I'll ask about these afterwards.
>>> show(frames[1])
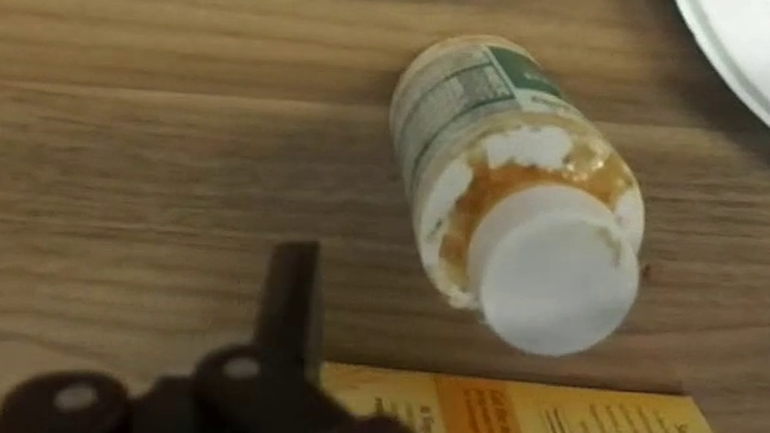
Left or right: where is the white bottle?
right
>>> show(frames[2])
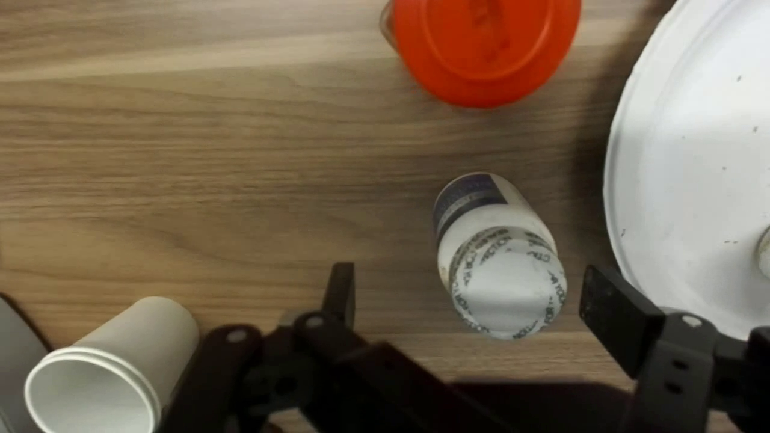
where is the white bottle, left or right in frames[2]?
right
